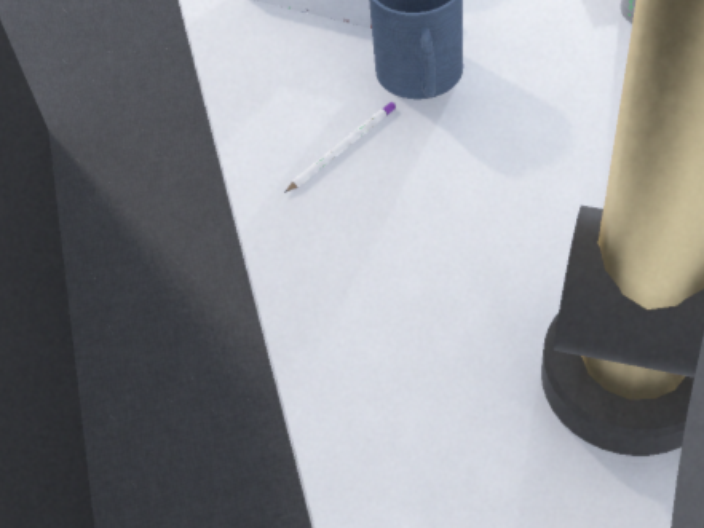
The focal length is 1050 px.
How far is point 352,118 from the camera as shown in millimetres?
974

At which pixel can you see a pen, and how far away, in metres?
(340, 147), 0.943 metres

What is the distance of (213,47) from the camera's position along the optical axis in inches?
41.47

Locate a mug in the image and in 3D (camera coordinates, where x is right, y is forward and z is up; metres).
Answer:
(417, 34), at (0.058, 0.922, 0.202)

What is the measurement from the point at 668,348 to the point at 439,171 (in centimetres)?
32.6

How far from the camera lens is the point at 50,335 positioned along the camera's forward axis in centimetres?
143.9

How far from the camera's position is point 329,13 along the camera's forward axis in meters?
1.060

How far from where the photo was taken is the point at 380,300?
84.3cm

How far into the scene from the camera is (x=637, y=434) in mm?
714

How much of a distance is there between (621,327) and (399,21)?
383 mm

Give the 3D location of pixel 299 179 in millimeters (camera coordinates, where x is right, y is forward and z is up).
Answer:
(-46, 922, 74)

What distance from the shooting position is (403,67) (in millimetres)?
956

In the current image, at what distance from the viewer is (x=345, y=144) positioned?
94.5cm

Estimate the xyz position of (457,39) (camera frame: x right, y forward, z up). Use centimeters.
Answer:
(9.6, 95.1, 20.4)
